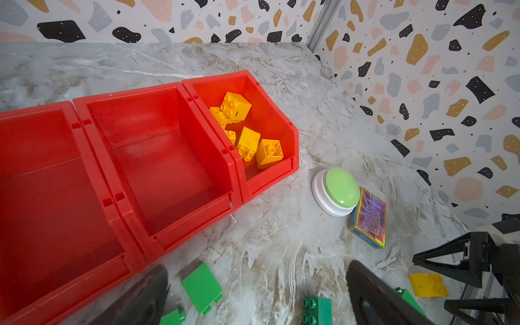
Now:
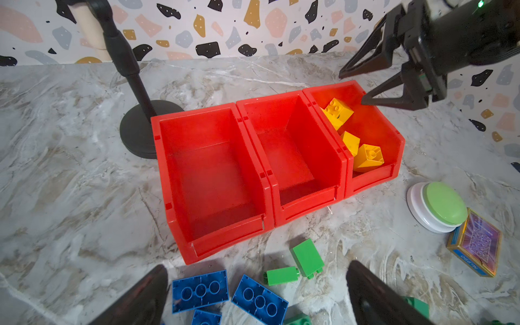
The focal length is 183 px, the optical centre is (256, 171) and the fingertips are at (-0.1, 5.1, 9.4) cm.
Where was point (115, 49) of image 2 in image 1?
out of view
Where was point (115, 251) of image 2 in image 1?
out of view
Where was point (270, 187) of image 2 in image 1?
[120, 218]
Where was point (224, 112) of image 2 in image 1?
[51, 115]
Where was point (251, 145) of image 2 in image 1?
[94, 160]
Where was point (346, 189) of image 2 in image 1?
[242, 193]
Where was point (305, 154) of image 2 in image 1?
[199, 158]
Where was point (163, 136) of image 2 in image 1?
out of view
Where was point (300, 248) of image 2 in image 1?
[191, 279]
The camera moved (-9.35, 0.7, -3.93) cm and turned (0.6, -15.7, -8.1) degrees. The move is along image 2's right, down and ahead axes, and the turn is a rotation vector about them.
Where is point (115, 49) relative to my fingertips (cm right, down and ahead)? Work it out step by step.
In image 1: out of view, so can't triangulate
Estimated depth ≈ 20.3 cm
Right of the camera ≈ -15.7 cm
Down from the camera ≈ -12.7 cm
Offset = (right, down, depth) - fingertips = (-15.7, -12.7, 20.3) - (-0.1, 5.1, 9.4) = (-15.6, -17.8, 10.9) cm
Between the fingers? no
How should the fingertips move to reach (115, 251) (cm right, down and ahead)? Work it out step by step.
In image 1: out of view, so can't triangulate
Estimated depth ≈ 24.0 cm
Right of the camera ≈ -18.6 cm
Down from the camera ≈ 9.8 cm
Offset = (right, down, depth) - fingertips = (-18.6, 9.8, 24.0) - (-0.1, 5.1, 9.4) = (-18.5, 4.7, 14.6) cm
Between the fingers? no
